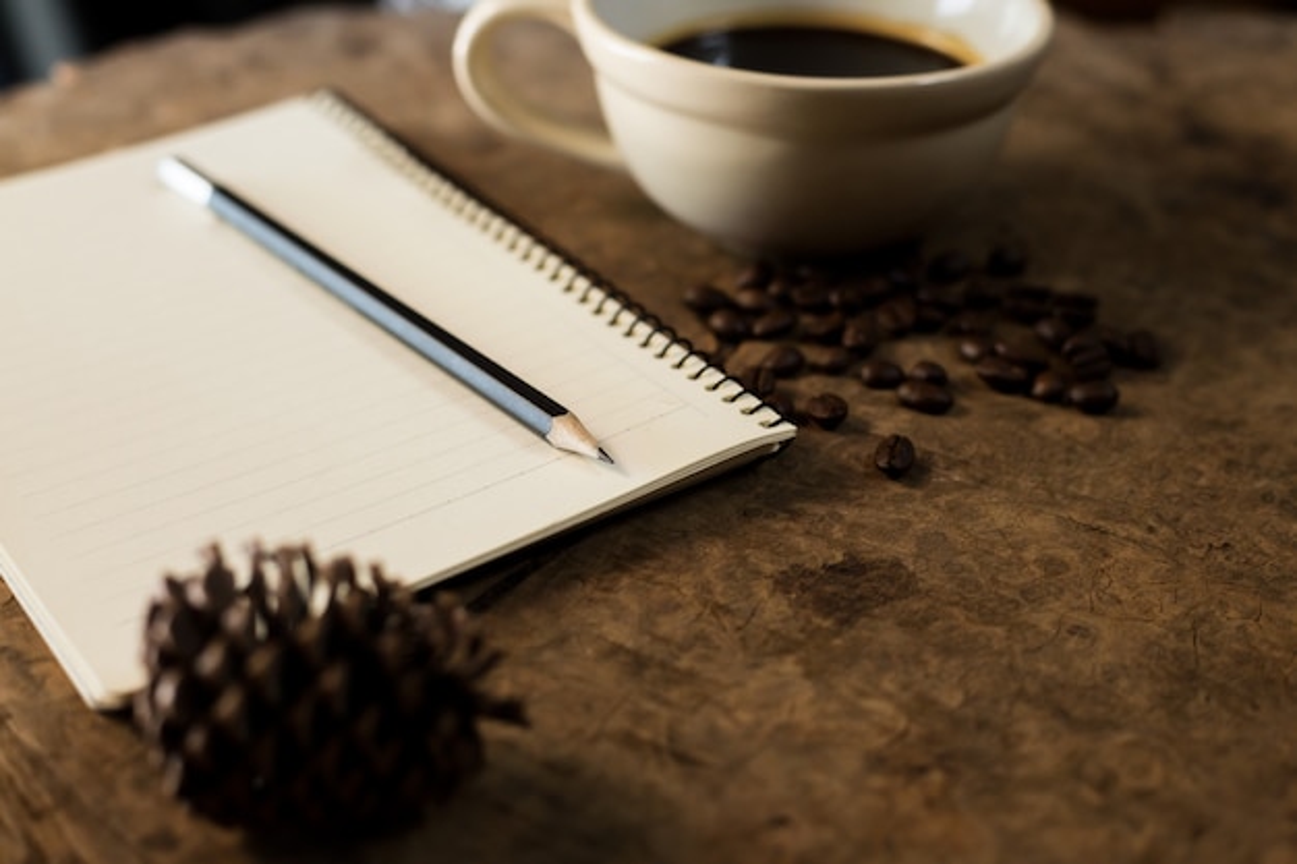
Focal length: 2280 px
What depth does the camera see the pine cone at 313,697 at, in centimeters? 38.4 centimeters
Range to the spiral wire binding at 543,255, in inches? 21.1 inches
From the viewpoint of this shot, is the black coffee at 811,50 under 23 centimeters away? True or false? False
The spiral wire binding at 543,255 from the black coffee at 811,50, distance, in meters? 0.089 meters
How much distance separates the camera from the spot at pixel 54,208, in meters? 0.564 meters
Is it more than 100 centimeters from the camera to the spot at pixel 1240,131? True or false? False
